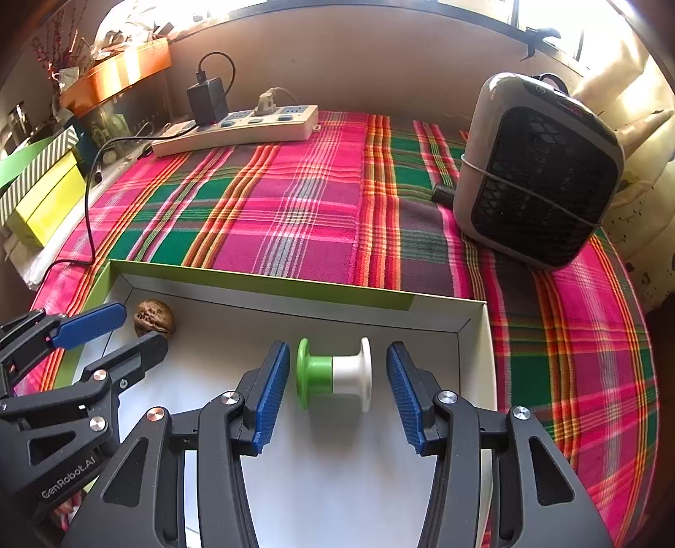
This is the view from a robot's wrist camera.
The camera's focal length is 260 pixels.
[INFO] the walnut at x=155, y=323 distance from lens: 4.7in
[INFO] the grey heater at x=539, y=168 depth (from camera): 4.2in
[INFO] further back: the surface at x=316, y=360 or the surface at x=194, y=85: the surface at x=194, y=85
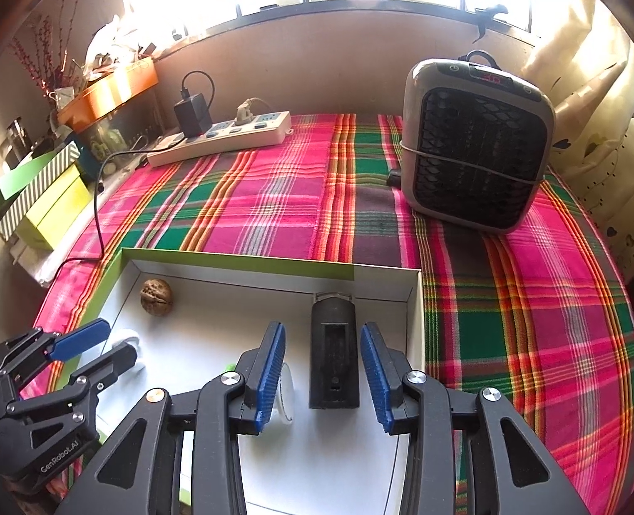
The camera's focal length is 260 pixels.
[INFO] the black block at x=334, y=356 distance from lens: 4.8in
[INFO] the plaid cloth at x=281, y=202 depth (from camera): 9.4in
[INFO] further back: the surface at x=514, y=258 or the surface at x=176, y=388: the surface at x=514, y=258
